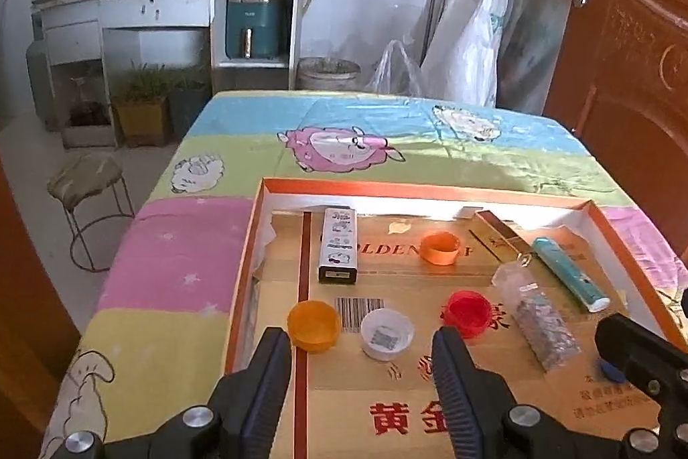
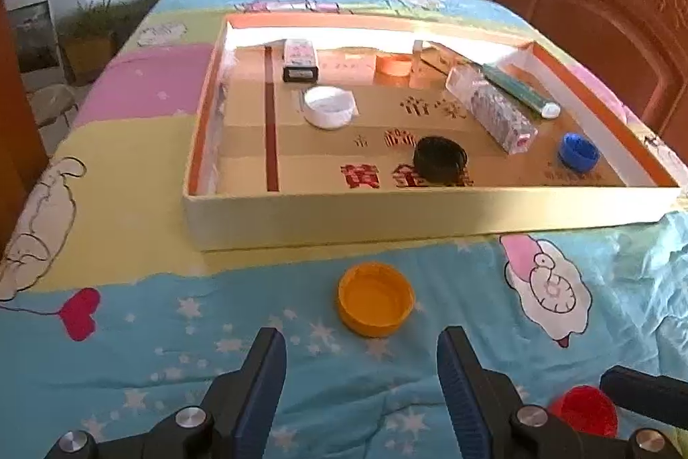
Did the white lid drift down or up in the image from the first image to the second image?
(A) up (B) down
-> A
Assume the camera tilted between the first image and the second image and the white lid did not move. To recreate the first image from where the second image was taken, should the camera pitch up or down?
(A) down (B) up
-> B
